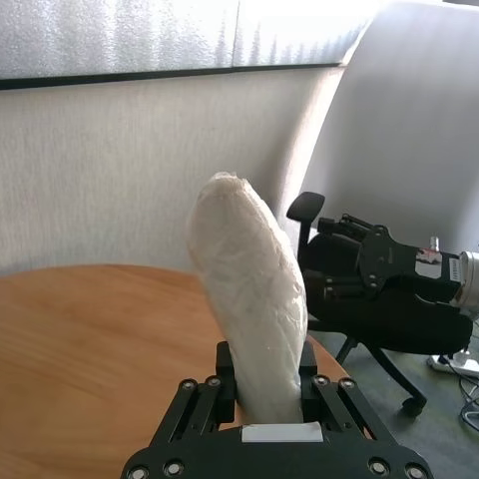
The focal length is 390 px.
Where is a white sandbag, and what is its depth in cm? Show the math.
Pixel: (239, 249)
Opposite edges: (214, 312), (302, 283)
Size in the image = sqrt((302 - 214)^2 + (312 - 283)^2) = 93 px
Actual size: about 3.6 cm
Distance = focal length * actual size / size in the image = 390 * 3.6 / 93 = 15.1 cm
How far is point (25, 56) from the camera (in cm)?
44.2
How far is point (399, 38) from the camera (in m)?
1.197
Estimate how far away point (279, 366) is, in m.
0.143
